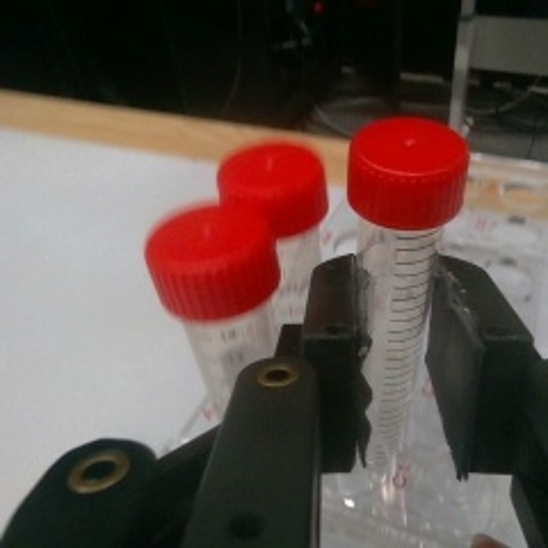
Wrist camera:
| the red screw cap near (270, 176) est. width (mm) | 20 |
